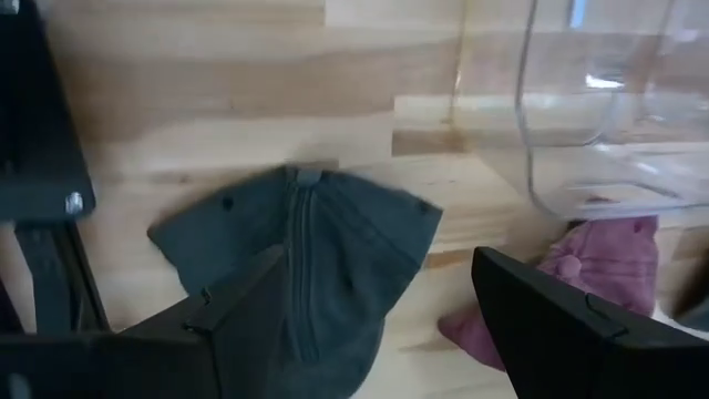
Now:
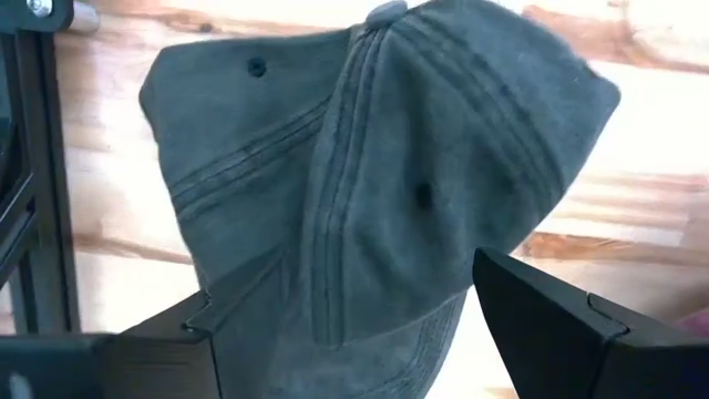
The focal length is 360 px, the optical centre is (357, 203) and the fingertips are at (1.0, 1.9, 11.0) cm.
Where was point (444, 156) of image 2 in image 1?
[357, 264]
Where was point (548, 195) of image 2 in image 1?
[414, 272]
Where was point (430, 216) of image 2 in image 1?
[355, 294]
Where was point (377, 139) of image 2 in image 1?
[318, 257]
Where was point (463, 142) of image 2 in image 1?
[366, 257]
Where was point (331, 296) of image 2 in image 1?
[309, 341]
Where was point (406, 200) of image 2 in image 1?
[340, 287]
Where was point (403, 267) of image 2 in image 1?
[347, 322]
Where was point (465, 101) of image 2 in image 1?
[364, 240]
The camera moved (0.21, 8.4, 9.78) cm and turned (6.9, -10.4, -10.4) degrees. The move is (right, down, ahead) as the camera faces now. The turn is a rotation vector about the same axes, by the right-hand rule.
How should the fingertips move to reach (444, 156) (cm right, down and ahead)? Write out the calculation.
Match in image 1: (357, 264)
Lens distortion: small
Without the rotation = (357, 264) rotated by (-6.9, 10.4, 10.4) degrees = (408, 316)
Disparity in y = 316 - 156 = 160 px
Pixels from centre = 316 - 203 = 113 px
Depth = (focal length * move down - pixels from centre * move ahead) / disparity = (360 * 8.4 - 113 * 9.78) / 160 = (3024 - 1105.14) / 160 = 1918.86 / 160 = 12.0 cm
Right of the camera = (x - centre x) * depth / focal length = (444 - 357) * 12.0 / 360 = 2.9 cm
Down from the camera = (y - centre y) * depth / focal length = (156 - 203) * 12.0 / 360 = -1.6 cm
Offset = (right, down, depth) - fingertips = (2.9, -1.6, 12.0) - (1.0, 1.9, 11.0) = (1.9, -3.5, 1.0) cm
Between the fingers? no
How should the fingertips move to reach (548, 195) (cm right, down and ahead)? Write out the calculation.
Match in image 1: (414, 272)
Lens distortion: small
Without the rotation = (414, 272) rotated by (-6.9, 10.4, 10.4) degrees = (468, 339)
Disparity in y = 339 - 195 = 144 px
Pixels from centre = 339 - 203 = 136 px
Depth = (focal length * move down - pixels from centre * move ahead) / disparity = (360 * 8.4 - 136 * 9.78) / 144 = (3024 - 1330.08) / 144 = 1693.92 / 144 = 11.8 cm
Right of the camera = (x - centre x) * depth / focal length = (548 - 357) * 11.8 / 360 = 6.3 cm
Down from the camera = (y - centre y) * depth / focal length = (195 - 203) * 11.8 / 360 = -0.3 cm
Offset = (right, down, depth) - fingertips = (6.3, -0.3, 11.8) - (1.0, 1.9, 11.0) = (5.3, -2.2, 0.8) cm
Between the fingers? no
